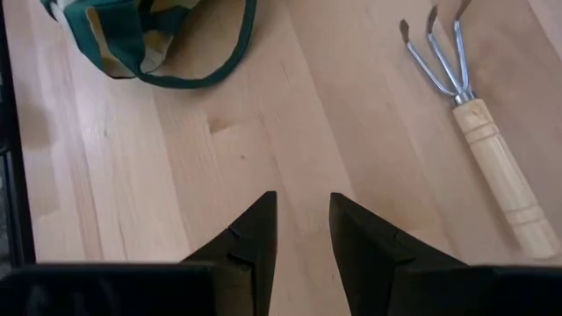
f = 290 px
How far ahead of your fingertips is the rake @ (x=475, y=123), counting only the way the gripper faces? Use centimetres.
7.1cm.
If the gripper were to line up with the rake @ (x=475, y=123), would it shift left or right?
Right.
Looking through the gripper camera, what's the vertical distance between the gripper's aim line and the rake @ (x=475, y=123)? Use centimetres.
Up 1.5cm.
